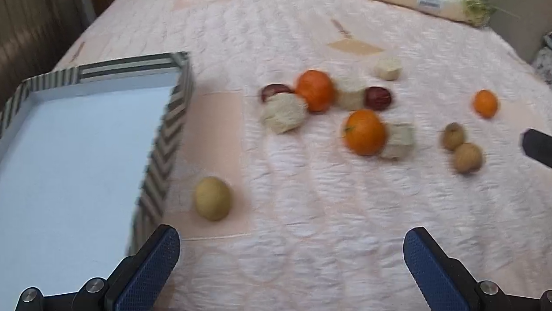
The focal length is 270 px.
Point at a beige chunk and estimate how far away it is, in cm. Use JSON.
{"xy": [286, 109], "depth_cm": 20.2}
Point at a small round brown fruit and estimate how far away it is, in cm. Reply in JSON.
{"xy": [452, 135], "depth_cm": 20.0}
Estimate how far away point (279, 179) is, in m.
0.18
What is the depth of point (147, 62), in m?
0.21
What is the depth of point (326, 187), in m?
0.18
